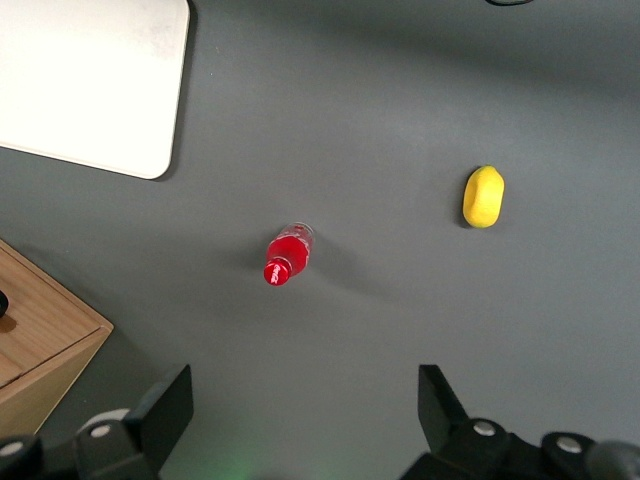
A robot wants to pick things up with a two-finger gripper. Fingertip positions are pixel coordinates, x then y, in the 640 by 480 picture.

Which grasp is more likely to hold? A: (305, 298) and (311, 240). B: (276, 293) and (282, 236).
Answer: B

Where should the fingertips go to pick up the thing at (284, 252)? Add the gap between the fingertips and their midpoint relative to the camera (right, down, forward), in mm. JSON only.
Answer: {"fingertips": [[265, 250], [302, 273]], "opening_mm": 50, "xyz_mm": [-46, 24, 435]}

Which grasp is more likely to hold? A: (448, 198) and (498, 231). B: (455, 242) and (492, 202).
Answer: A

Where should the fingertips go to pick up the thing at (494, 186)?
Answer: [[456, 189], [504, 205]]

